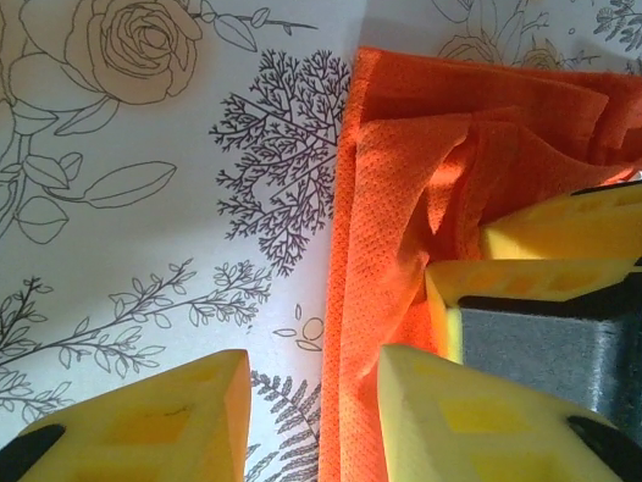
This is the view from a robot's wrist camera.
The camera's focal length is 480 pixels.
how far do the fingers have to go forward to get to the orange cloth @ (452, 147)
5.3cm
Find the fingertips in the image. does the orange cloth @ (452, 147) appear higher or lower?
higher
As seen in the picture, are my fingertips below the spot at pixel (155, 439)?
no
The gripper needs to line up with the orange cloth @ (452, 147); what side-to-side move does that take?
right by 3.8cm
